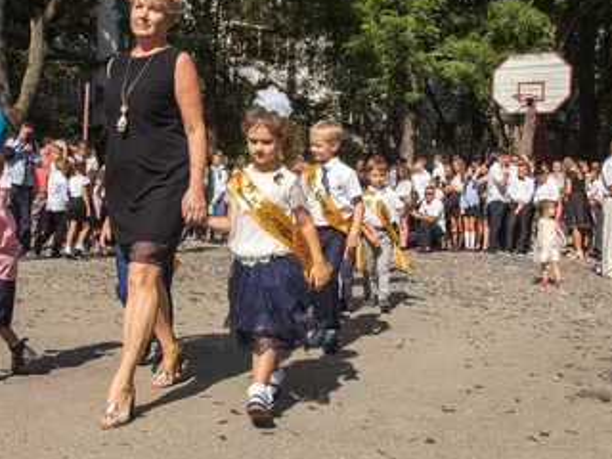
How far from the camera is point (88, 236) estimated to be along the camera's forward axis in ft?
51.2

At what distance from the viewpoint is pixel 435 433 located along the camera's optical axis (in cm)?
476

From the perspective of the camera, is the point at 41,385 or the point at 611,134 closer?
the point at 41,385

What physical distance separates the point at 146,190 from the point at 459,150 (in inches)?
1314

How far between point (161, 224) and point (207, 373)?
1.57 metres

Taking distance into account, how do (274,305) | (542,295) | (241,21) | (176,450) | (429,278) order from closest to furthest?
(176,450) < (274,305) < (542,295) < (429,278) < (241,21)

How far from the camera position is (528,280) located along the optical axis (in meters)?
13.3

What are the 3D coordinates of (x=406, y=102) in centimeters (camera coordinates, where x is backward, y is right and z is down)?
(-2783, 318, -402)

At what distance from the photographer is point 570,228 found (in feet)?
62.0

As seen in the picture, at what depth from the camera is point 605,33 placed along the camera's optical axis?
3410 centimetres

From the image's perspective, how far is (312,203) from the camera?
7331 millimetres

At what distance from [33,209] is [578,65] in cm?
2402

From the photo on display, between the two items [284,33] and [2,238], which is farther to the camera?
[284,33]

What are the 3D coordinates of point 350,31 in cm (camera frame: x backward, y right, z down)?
(-3025, 156, -684)

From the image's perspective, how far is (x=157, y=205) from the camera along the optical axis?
184 inches

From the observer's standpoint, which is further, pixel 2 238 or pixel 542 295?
pixel 542 295

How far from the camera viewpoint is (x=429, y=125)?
3837 cm

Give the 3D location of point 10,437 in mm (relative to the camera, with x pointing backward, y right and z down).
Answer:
(-4347, -1430, 1001)

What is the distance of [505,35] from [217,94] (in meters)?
10.1

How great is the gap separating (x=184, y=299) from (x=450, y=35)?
21118 millimetres

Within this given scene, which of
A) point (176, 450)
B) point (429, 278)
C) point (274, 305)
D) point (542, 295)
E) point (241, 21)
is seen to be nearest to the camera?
point (176, 450)

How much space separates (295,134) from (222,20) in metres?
26.1

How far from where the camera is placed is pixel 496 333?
8.06 m
